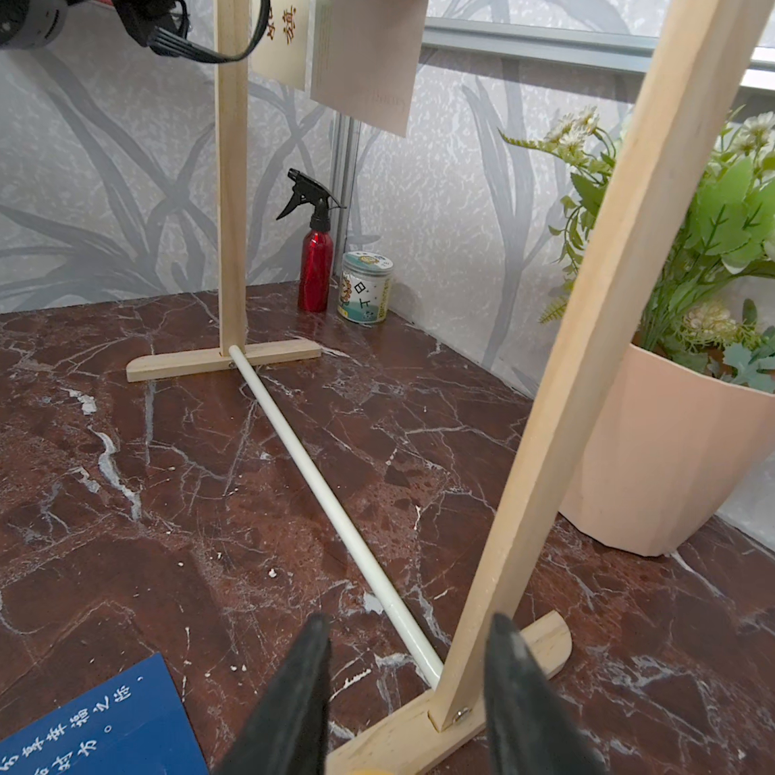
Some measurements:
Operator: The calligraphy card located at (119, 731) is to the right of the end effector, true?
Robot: nope
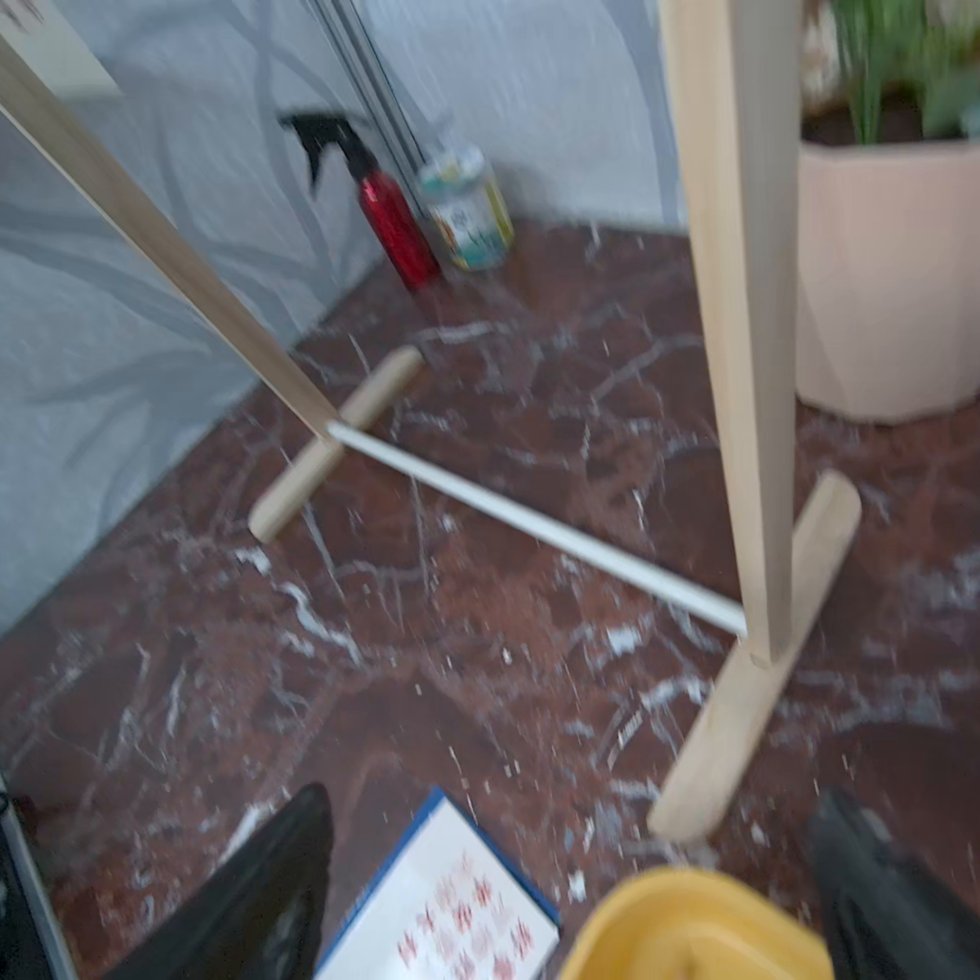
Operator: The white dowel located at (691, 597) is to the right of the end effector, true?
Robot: yep
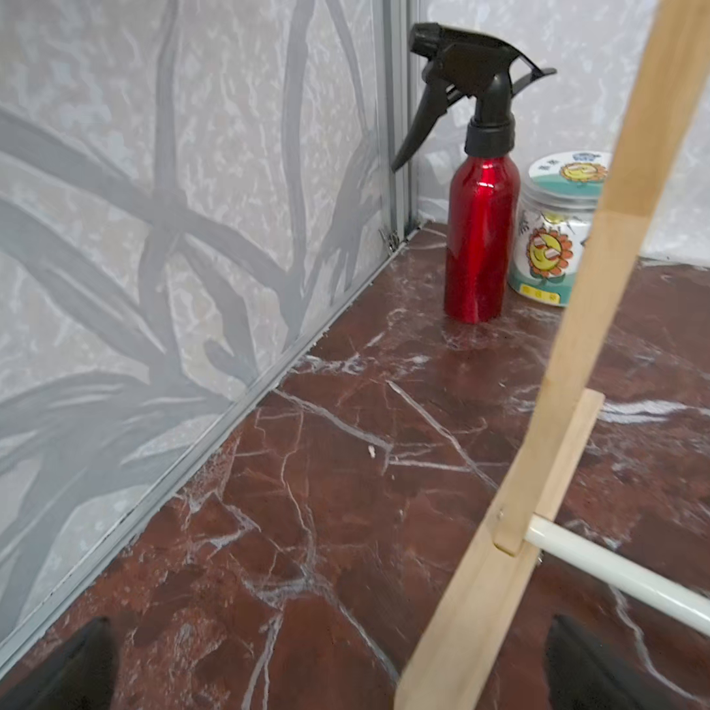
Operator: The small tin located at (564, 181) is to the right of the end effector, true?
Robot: yep
